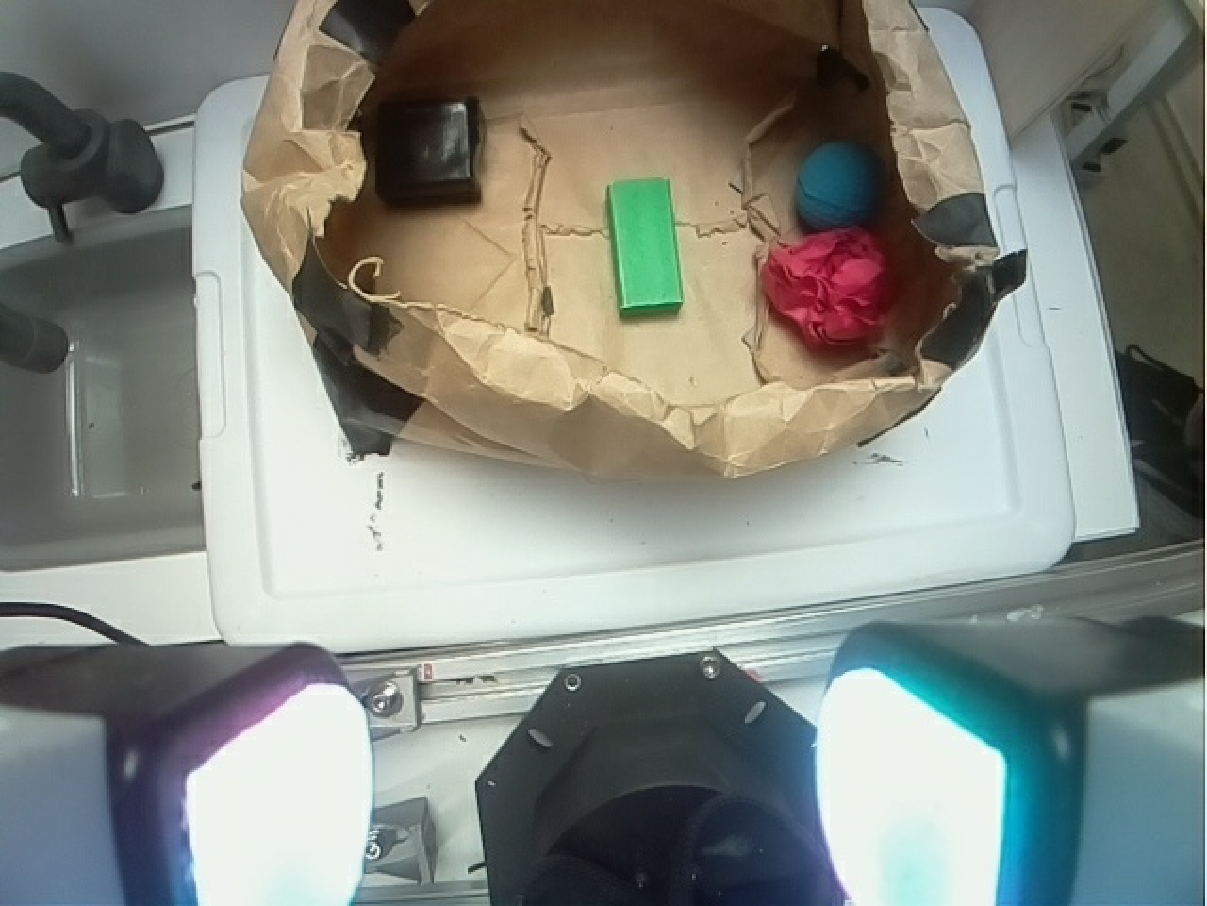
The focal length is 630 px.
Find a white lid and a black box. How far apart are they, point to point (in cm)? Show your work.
White lid: at (623, 550), depth ≈ 28.4 cm
Black box: at (429, 150), depth ≈ 28.7 cm
Difference across the image ≈ 20.7 cm
Depth difference = 28.7 − 28.4 = 0.3 cm
Distance = √(difference across the image² + depth difference²) = √(20.7² + 0.3²) = 20.7 cm
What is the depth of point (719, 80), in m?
0.297
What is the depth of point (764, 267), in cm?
27.9
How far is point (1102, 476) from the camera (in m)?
0.276
